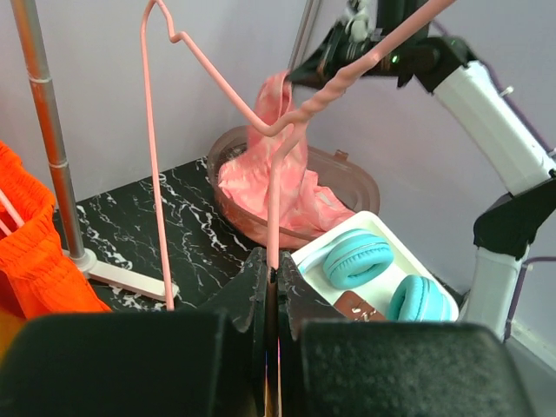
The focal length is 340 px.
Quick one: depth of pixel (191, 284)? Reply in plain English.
The camera is separated from pixel (191, 284) by 26.4 inches.

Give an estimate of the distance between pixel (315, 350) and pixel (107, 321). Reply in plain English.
In the real scene, pixel (315, 350) and pixel (107, 321) are separated by 1.0 inches, point to point.

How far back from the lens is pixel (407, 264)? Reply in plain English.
In this image, the depth of pixel (407, 264) is roughly 19.4 inches.

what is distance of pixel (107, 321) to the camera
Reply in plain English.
Pixel (107, 321) appears at a camera distance of 1.6 inches.

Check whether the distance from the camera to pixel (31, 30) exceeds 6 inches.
Yes

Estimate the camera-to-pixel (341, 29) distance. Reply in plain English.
The distance from the camera to pixel (341, 29) is 21.6 inches.

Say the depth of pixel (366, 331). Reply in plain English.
In camera coordinates, pixel (366, 331) has a depth of 1.5 inches.

